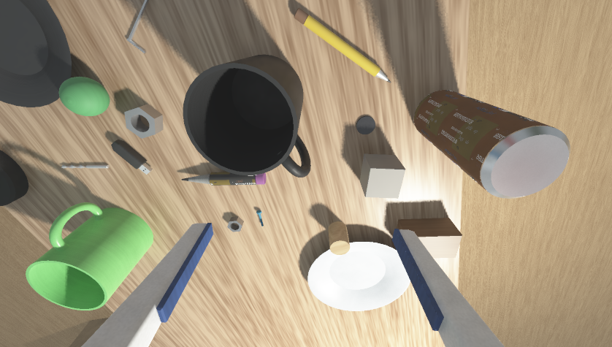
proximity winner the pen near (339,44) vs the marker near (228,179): the pen
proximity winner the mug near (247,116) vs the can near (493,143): the can
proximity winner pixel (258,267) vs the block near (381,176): the block near (381,176)
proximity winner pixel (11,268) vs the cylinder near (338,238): the cylinder near (338,238)
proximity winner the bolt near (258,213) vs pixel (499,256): the bolt near (258,213)
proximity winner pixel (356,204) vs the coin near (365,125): the coin near (365,125)
